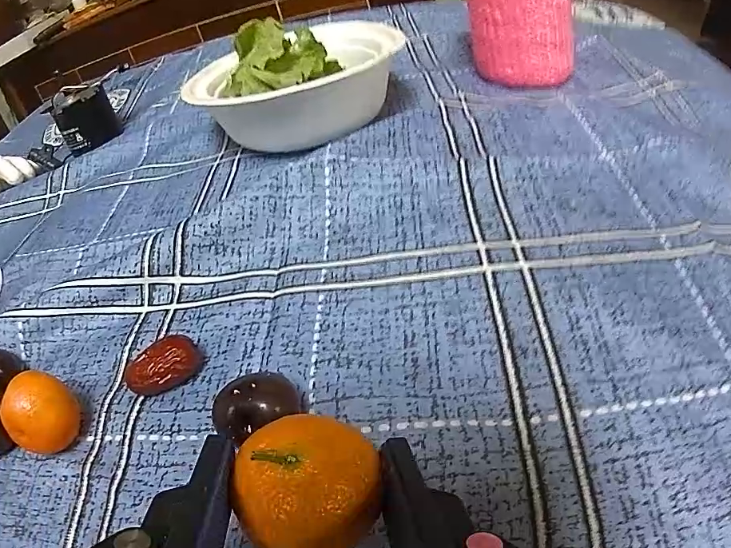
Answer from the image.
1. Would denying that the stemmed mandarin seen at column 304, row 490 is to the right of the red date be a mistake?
Yes.
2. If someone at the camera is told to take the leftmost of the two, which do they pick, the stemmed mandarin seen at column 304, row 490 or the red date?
The red date.
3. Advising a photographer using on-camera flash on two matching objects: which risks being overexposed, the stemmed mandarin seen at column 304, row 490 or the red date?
The stemmed mandarin.
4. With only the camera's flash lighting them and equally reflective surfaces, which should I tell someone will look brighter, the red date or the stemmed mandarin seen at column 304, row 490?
The stemmed mandarin.
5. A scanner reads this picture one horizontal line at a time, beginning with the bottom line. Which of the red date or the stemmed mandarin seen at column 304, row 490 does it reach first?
The stemmed mandarin.
